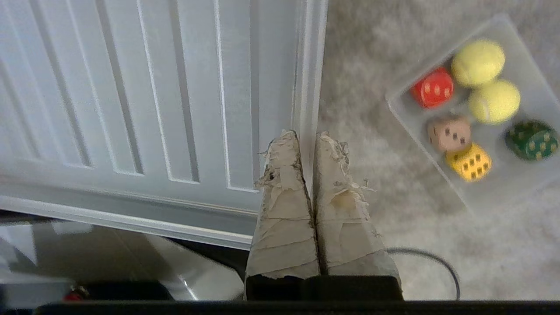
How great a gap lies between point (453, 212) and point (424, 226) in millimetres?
59

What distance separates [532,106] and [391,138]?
217 millimetres

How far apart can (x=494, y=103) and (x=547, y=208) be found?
10.30 inches

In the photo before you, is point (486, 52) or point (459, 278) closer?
point (486, 52)

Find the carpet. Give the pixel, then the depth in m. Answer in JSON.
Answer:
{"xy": [372, 109], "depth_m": 0.487}

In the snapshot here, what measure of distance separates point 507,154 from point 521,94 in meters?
0.102

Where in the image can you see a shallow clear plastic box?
[516,183]

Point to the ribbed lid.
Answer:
[131,87]

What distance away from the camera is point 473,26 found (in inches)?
16.57

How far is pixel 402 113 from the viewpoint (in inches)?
18.98

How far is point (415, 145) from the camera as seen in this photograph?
0.497 metres

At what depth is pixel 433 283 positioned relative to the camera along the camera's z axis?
597 mm

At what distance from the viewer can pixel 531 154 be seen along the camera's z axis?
0.439m

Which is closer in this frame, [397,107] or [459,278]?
[397,107]

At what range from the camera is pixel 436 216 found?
541mm

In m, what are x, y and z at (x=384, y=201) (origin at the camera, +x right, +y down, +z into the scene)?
(0.201, 0.081, 0.547)

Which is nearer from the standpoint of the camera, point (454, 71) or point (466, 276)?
point (454, 71)

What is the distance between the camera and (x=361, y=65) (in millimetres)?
460

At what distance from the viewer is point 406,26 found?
0.432 meters

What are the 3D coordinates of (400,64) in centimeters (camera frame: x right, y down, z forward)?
(19.3, -15.4, 45.4)
